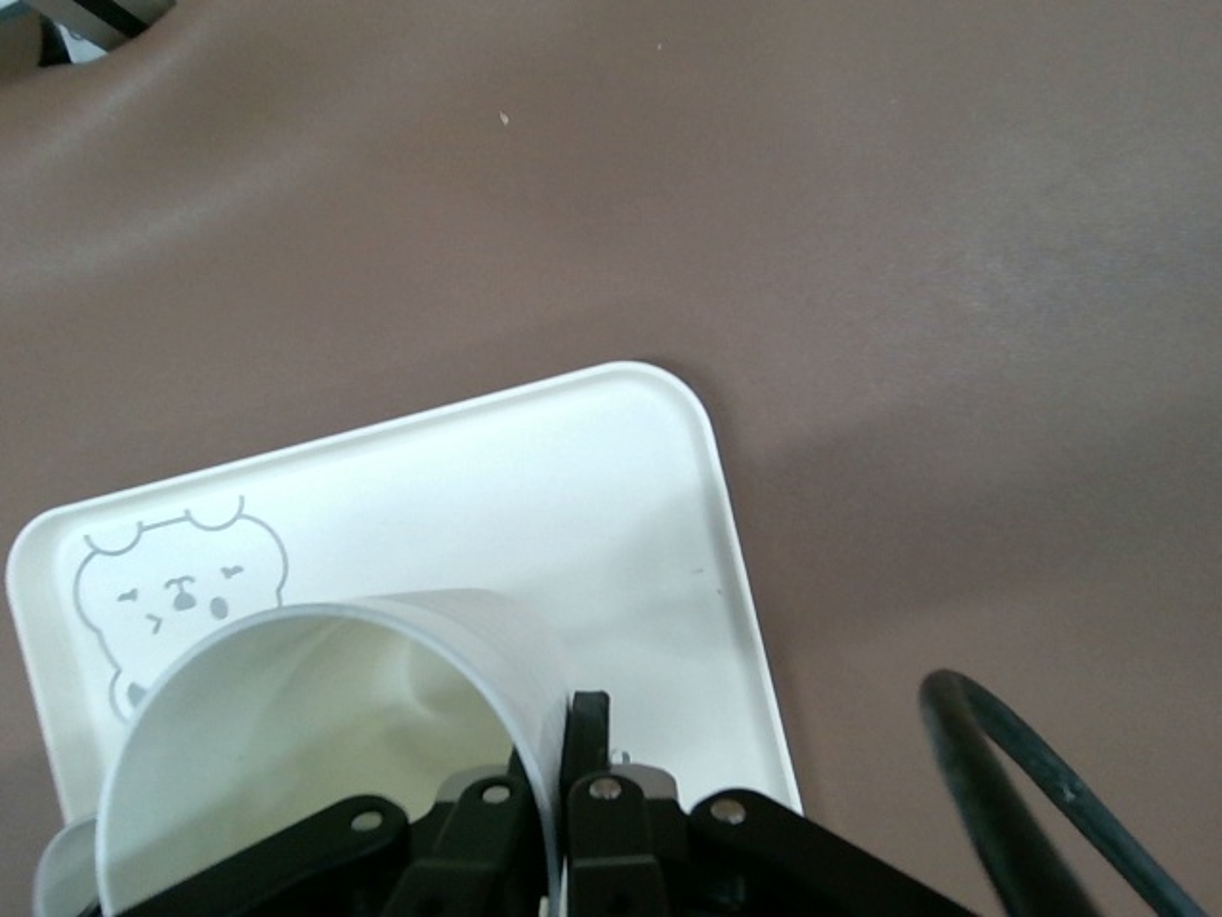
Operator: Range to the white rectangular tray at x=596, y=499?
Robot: Roughly 0.286 m.
